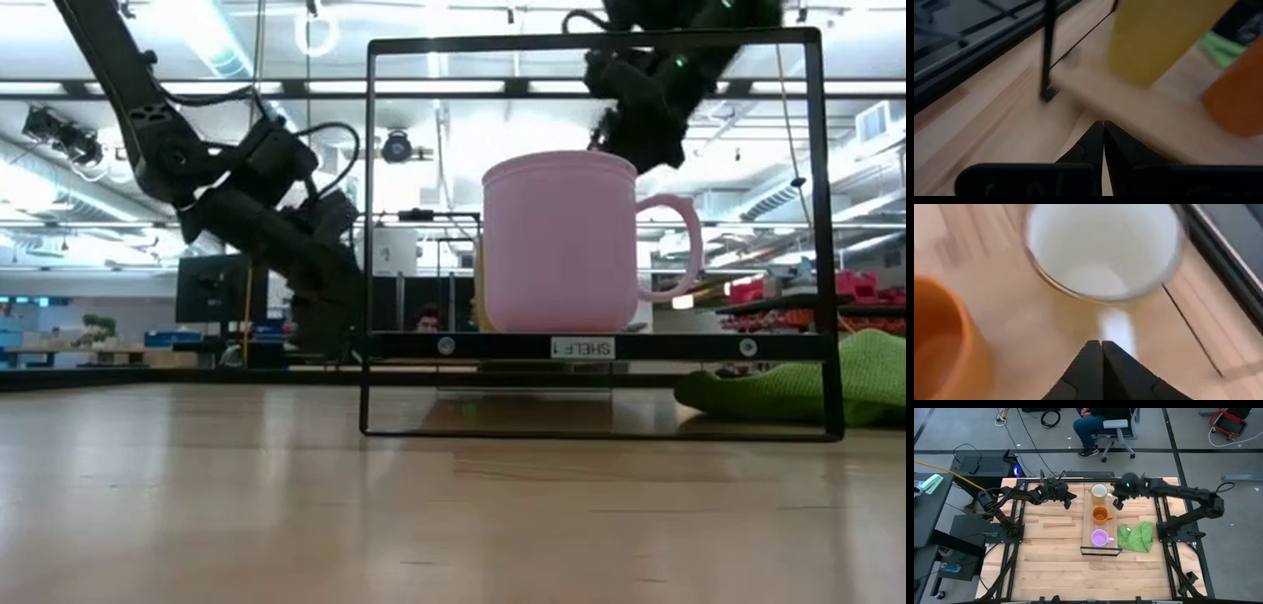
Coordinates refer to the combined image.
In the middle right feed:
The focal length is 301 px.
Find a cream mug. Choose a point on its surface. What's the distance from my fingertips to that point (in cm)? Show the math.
Where the fingertips would meet: pixel (1106, 352), depth ≈ 10.9 cm
Cream mug: pixel (1102, 230), depth ≈ 18.5 cm
Forward = object depth - fingertip depth = 18.5 - 10.9 = 7.6 cm
Right of the fingertips ≈ 0.5 cm
Down from the fingertips ≈ -6.2 cm
Straight-line distance = √(forward² + right² + down²) = √(7.6² + 0.5² + (-6.2)²) = 9.8 cm
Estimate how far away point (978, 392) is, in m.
0.218
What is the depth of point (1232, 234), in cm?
132.9
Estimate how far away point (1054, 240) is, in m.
0.178
